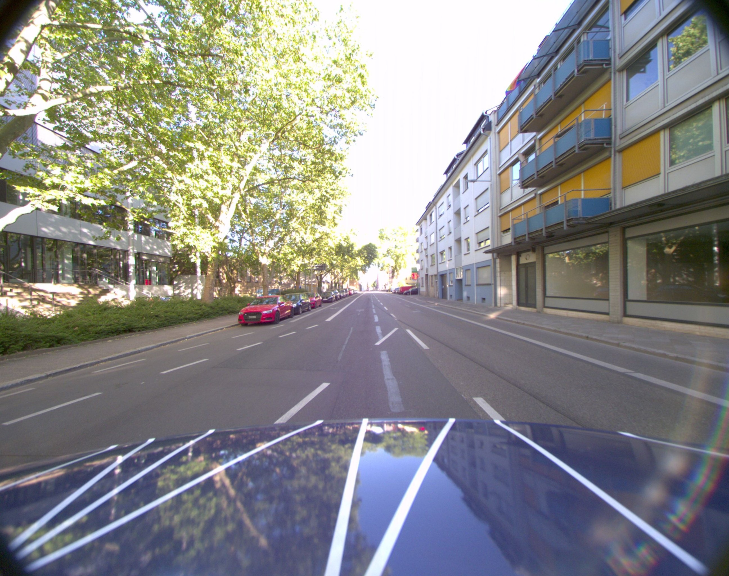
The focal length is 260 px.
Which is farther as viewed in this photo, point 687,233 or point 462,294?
point 462,294

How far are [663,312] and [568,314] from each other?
361 cm

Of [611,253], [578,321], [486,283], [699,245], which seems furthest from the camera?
[486,283]

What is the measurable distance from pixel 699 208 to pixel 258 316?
14.9m

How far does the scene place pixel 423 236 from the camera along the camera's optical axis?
1611 inches

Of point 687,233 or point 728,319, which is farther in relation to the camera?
point 687,233

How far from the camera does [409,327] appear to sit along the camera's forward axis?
10.7m

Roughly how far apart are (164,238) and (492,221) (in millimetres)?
32748

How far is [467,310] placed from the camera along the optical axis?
56.7 feet

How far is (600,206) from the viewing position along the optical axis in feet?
29.5

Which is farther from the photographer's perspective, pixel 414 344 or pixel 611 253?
pixel 611 253

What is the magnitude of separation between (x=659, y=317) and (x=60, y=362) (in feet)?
55.1

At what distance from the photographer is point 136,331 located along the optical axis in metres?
9.58

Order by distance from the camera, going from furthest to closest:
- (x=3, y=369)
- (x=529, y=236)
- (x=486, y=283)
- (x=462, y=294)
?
(x=462, y=294)
(x=486, y=283)
(x=529, y=236)
(x=3, y=369)

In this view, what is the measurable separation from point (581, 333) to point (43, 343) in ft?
52.1

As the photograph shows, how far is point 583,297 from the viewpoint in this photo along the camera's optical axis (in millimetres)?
12777

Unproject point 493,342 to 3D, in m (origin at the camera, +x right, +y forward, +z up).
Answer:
(3.89, 7.81, -1.57)

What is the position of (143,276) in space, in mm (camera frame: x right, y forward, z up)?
(-21464, 24636, 1338)

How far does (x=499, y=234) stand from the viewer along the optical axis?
1697 centimetres

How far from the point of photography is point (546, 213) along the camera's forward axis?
34.0ft

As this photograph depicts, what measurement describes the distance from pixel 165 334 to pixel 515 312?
17313 millimetres

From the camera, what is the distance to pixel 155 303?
12.2 meters

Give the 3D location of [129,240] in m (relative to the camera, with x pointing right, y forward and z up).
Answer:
(-17.53, 18.97, 3.74)
